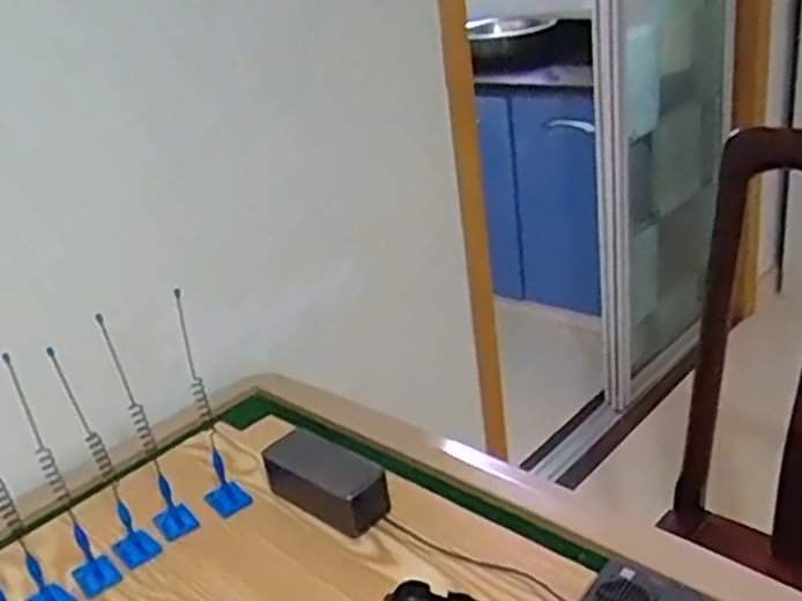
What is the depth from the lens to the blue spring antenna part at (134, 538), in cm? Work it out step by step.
Edge pixels: (45, 349), (158, 556)
Physical size across the line of sight ≈ 20.8 cm
Apparent size = √((158 − 45)² + (556 − 349)²) = 236 px
Focal length ≈ 840 px
Distance from the camera = focal length × physical size ÷ apparent size = 840 × 20.8 ÷ 236 = 74.0 cm
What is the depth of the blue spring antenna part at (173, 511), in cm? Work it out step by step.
Edge pixels: (95, 318), (194, 531)
Physical size across the line of sight ≈ 21.7 cm
Apparent size = √((194 − 95)² + (531 − 318)²) = 235 px
Distance from the camera = focal length × physical size ÷ apparent size = 840 × 21.7 ÷ 235 = 77.6 cm
